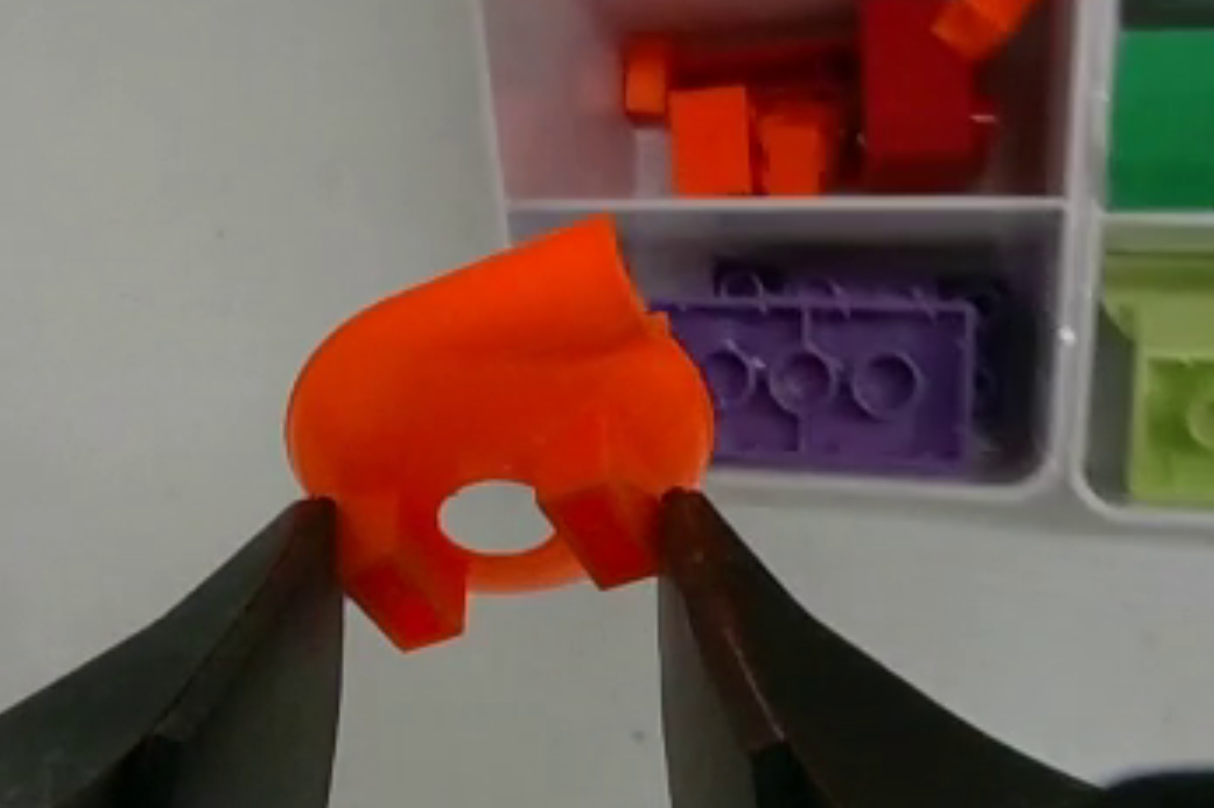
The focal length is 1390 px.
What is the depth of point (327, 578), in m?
0.131
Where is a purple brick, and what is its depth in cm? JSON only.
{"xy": [830, 383], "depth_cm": 26.5}
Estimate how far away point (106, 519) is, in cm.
36.4
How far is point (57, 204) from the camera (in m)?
0.370
